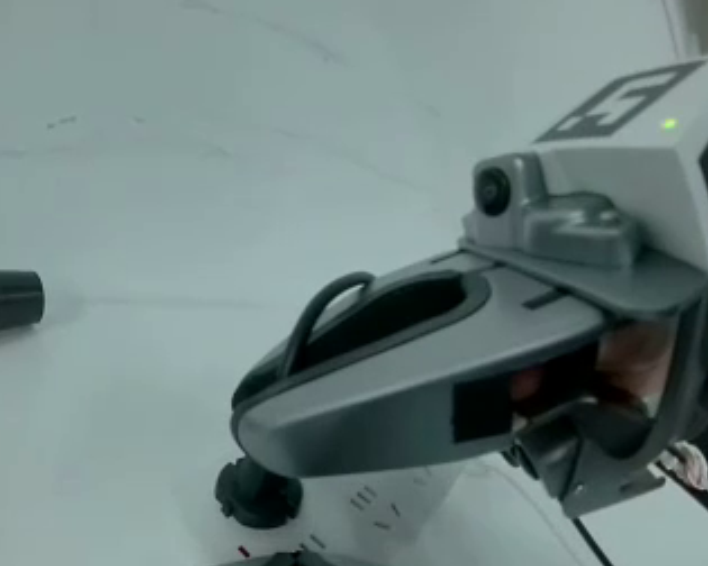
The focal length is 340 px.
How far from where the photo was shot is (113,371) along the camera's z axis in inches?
7.81

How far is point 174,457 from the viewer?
0.146 m

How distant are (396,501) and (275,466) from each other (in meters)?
0.090

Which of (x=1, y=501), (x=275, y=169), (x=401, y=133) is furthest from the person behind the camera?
(x=401, y=133)

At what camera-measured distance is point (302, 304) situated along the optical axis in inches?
18.13

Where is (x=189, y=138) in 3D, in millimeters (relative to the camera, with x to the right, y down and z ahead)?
(-154, -151, 318)

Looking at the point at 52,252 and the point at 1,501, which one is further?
the point at 52,252

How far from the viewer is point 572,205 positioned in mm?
108

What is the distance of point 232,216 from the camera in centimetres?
36.9

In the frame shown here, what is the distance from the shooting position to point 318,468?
8.1 centimetres

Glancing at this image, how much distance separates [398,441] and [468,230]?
0.337ft

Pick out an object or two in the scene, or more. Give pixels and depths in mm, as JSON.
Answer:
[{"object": "black plug", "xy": [257, 486], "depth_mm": 97}, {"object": "white power strip", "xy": [405, 490], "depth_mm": 151}]

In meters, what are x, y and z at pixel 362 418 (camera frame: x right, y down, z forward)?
(0.003, 0.032, 0.078)

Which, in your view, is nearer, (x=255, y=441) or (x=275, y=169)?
(x=255, y=441)

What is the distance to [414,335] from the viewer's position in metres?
0.093

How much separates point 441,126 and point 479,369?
1.678 ft

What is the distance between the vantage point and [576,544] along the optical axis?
16.9 cm

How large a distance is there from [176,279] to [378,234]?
11.07 inches
